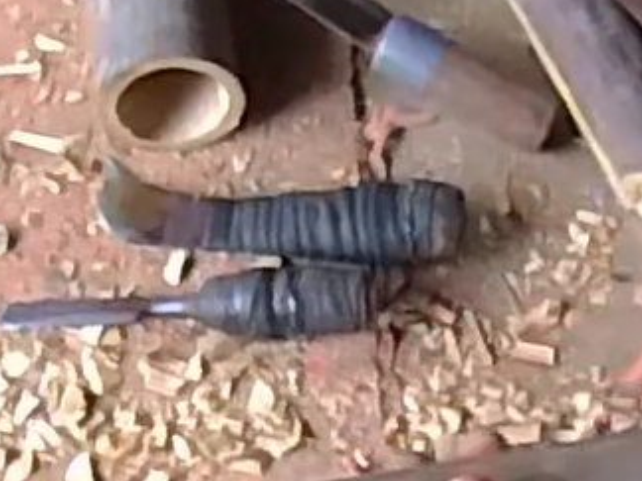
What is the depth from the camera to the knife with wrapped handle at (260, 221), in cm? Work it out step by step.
Edges: (97, 204), (467, 228)
Physical size parallel to the image plane ~ 20.1 cm
Size in pixels = sqrt((467 - 97)**2 + (228 - 204)**2) = 371 px
Focal length ~ 1270 px
Distance from the camera = focal length * physical size / size in pixels = 1270 * 20.1 / 371 = 68.8 cm
